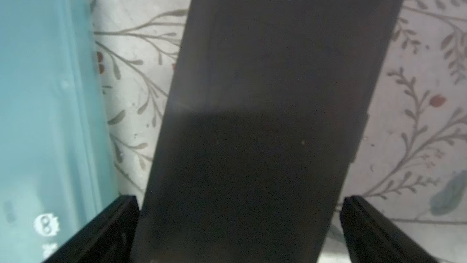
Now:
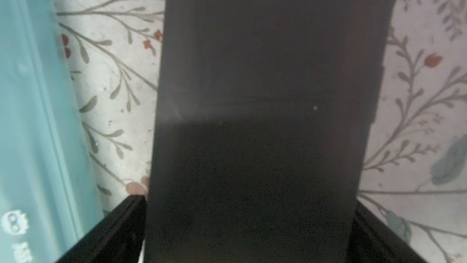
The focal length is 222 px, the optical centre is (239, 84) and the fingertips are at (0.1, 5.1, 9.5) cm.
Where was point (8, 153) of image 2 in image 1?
[45, 159]
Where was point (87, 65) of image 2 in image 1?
[118, 81]
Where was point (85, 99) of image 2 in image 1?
[114, 112]
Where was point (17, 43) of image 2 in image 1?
[60, 56]
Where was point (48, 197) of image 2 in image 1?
[78, 203]
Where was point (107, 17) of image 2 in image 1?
[140, 39]
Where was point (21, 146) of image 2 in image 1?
[57, 154]
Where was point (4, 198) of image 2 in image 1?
[38, 201]
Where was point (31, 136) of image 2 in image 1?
[66, 143]
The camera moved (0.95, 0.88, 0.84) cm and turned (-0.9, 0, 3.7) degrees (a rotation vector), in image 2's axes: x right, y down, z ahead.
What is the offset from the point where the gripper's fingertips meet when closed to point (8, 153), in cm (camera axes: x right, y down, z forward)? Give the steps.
Match in image 1: (45, 159)
Lens distortion: small
Corrected for the turn = (45, 159) rotated by (0.9, 0, -3.7) degrees = (51, 167)
Parallax in x = 51 - 8 = 43 px
Pixels from centre = 51 - 239 = -188 px
Depth = (focal length × move right - pixels from centre × move ahead) / parallax = (222 × 0.95 - (-188) × 0.84) / 43 = (210.9 - (-157.92)) / 43 = 368.82 / 43 = 8.6 cm
Right of the camera ≈ -9.0 cm
Down from the camera ≈ 2.5 cm
From the fingertips = (right, down, depth) - fingertips = (-9.0, 2.5, 8.6) - (0.1, 5.1, 9.5) = (-9.1, -2.6, -0.9) cm
If I closed now, would that point be between the fingertips? no
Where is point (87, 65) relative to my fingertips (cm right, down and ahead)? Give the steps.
Match in image 1: (118, 81)
Lens distortion: small
Corrected for the turn = (118, 81) rotated by (0.9, 0, -3.7) degrees = (118, 85)
Parallax in x = 118 - 87 = 31 px
Pixels from centre = 118 - 239 = -121 px
Depth = (focal length × move right - pixels from centre × move ahead) / parallax = (222 × 0.95 - (-121) × 0.84) / 31 = (210.9 - (-101.64)) / 31 = 312.54 / 31 = 10.1 cm
Right of the camera = (x - centre x) × depth / focal length = (87 - 239) × 10.1 / 222 = -6.9 cm
Down from the camera = (y - centre y) × depth / focal length = (65 - 84) × 10.1 / 222 = -0.9 cm
From the fingertips = (right, down, depth) - fingertips = (-6.9, -0.9, 10.1) - (0.1, 5.1, 9.5) = (-7.0, -6.0, 0.6) cm
If I closed now, would that point be between the fingertips? no
